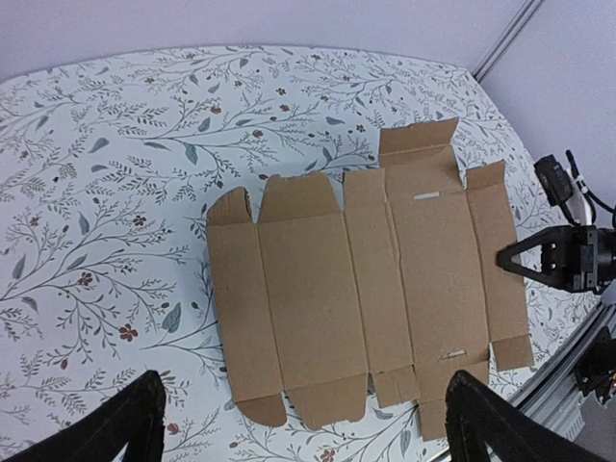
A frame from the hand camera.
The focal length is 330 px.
1. Point (320, 324) and point (153, 104): which of them is farther from the lens? Return JSON.
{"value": "point (153, 104)"}
2. How much distance lies between point (153, 104) and point (449, 218), point to point (cm)? Return JSON.
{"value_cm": 42.1}
3. How much distance separates the camera from point (449, 218) (cm)? Return JSON.
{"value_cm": 32.4}
4. dist point (129, 182) to point (162, 136) (cm)? Return JSON.
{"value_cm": 8.3}
